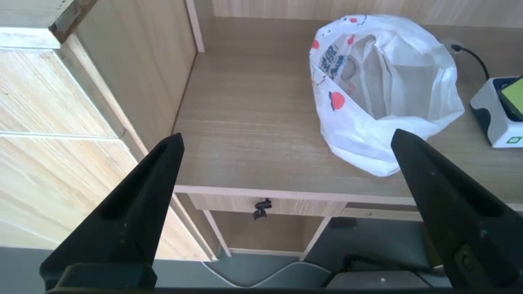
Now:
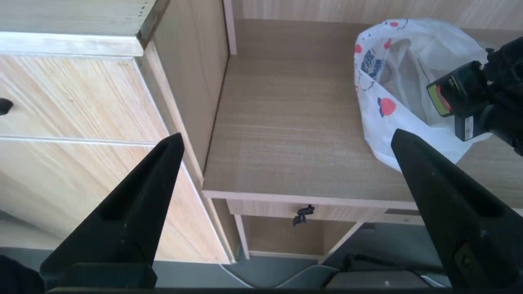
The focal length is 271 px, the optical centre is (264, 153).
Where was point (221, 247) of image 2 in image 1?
[196, 244]
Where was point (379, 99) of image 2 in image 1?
[330, 93]
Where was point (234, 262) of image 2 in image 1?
[215, 259]
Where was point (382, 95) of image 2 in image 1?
[332, 89]
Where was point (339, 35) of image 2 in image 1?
[308, 32]
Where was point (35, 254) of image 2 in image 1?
[17, 253]
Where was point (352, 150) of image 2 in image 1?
[310, 144]
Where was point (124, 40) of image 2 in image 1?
[38, 32]
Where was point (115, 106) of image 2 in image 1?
[51, 99]
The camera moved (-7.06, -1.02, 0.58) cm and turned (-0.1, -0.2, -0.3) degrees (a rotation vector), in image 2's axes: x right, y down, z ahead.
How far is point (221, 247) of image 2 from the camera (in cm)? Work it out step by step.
In image 1: (196, 244)
Lens distortion: small
Without the rotation = (196, 244) rotated by (0.1, 0.2, 0.3) degrees = (197, 243)
Disparity in x = 197 - 221 = -24 px
Pixels from centre = 197 - 264 = -67 px
Depth = (focal length * move right - pixels from centre * move ahead) / disparity = (271 * (-7.06) - (-67) * 0.58) / (-24) = (-1913.26 - (-38.86)) / (-24) = -1874.4 / (-24) = 78.1 cm
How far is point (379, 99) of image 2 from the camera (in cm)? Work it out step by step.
In image 1: (330, 93)
Lens distortion: small
Without the rotation = (330, 93) rotated by (0.1, 0.2, 0.3) degrees = (331, 93)
Disparity in x = 331 - 379 = -48 px
Pixels from centre = 331 - 264 = 67 px
Depth = (focal length * move right - pixels from centre * move ahead) / disparity = (271 * (-7.06) - 67 * 0.58) / (-48) = (-1913.26 - 38.86) / (-48) = -1952.12 / (-48) = 40.7 cm
